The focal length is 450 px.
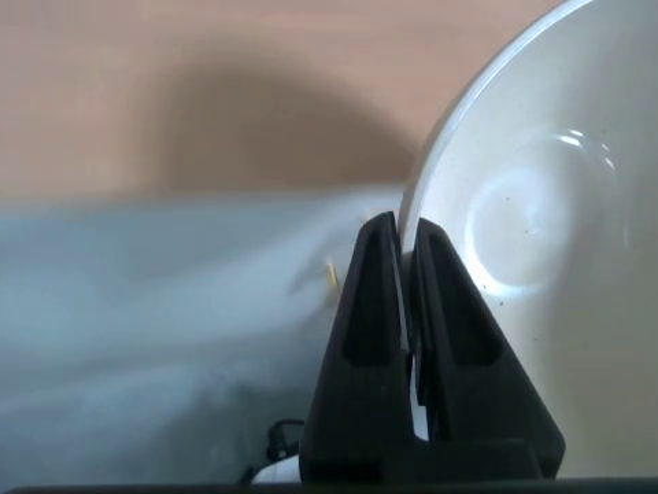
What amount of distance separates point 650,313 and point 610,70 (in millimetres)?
85

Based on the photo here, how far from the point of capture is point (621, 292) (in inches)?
6.05

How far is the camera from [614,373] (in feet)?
0.473

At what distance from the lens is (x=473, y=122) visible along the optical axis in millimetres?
130

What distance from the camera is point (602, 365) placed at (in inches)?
5.79

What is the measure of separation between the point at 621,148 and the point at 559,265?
0.046 metres

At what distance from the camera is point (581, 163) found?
152 millimetres

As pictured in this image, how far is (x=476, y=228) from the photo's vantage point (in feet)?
0.500

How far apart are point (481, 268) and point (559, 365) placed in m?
0.045

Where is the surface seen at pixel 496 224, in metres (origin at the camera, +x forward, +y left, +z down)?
(0.154, -0.060, -0.008)

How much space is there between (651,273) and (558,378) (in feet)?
0.169

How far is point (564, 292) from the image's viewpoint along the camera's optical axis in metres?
0.160

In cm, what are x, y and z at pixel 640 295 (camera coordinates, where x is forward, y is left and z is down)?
(15.1, -11.4, 1.8)

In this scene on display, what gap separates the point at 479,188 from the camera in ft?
0.486

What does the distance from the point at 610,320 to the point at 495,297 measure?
43 mm

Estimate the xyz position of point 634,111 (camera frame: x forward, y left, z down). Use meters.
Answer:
(0.140, -0.103, -0.046)

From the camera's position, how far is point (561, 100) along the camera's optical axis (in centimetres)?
13.8

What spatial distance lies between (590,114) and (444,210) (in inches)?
2.37
